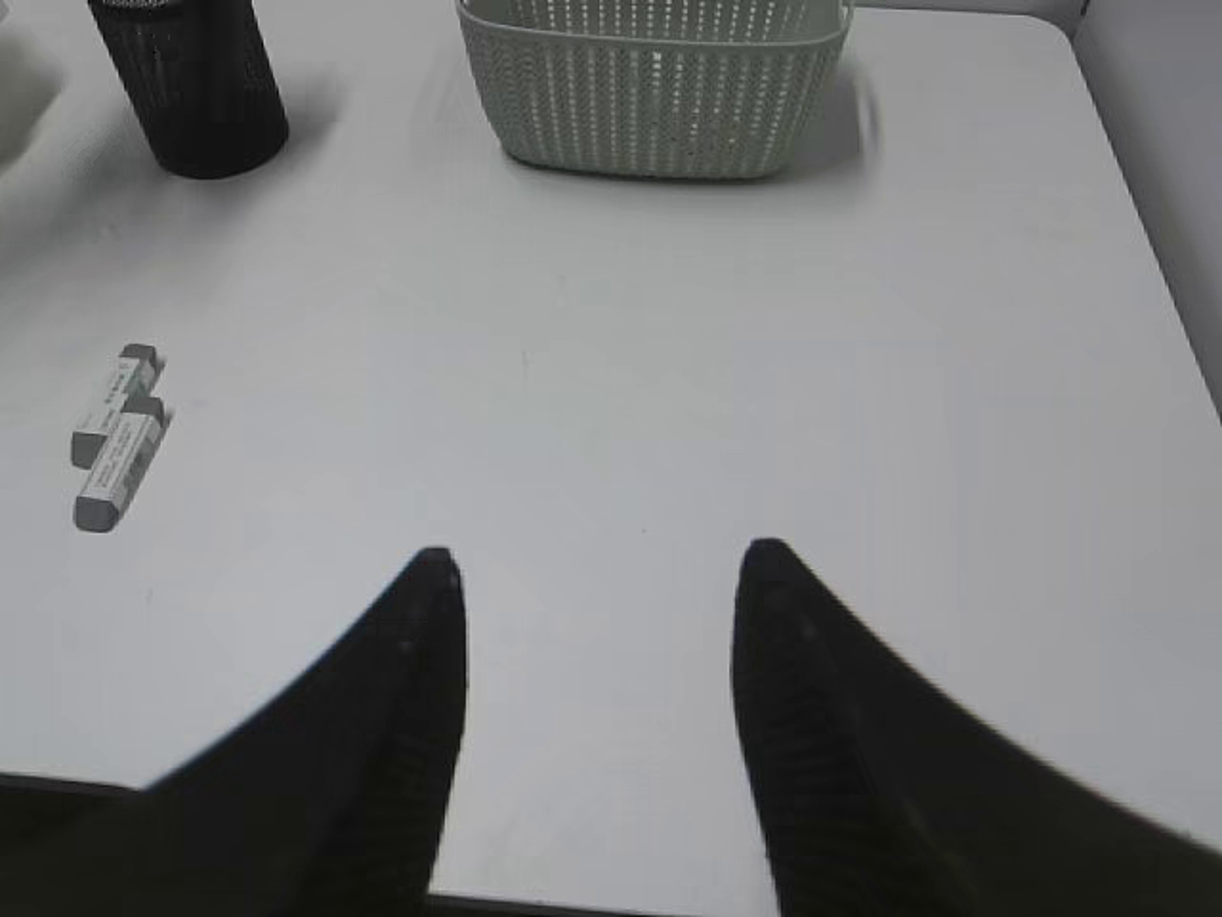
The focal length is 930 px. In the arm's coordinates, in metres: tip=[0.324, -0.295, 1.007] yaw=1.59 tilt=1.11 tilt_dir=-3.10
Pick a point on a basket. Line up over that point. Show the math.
Basket: at (617, 86)
Spot straight below the gripper: below the picture
Offset right in the picture ≈ 0.007 m
Offset up in the picture ≈ 0.382 m
Picture right, in the arm's axes = (cos(yaw), sin(yaw)) = (cos(1.59), sin(1.59)) = (-0.019, 1.000)
Picture up, in the arm's axes = (-sin(yaw), cos(yaw)) = (-1.000, -0.019)
Move = offset right · picture right + offset up · picture up = 0.007 · (-0.019, 1.000) + 0.382 · (-1.000, -0.019) = (-0.382, 0.000) m
Goal = tip + move = (0.324, -0.295) + (-0.382, 0.000) = (-0.058, -0.295) m
Distance to move = √((-0.382)² + 0.000²) = 0.382 m
Already lined up (within 0.02 m)? 0.382 ≥ 0.02, so no
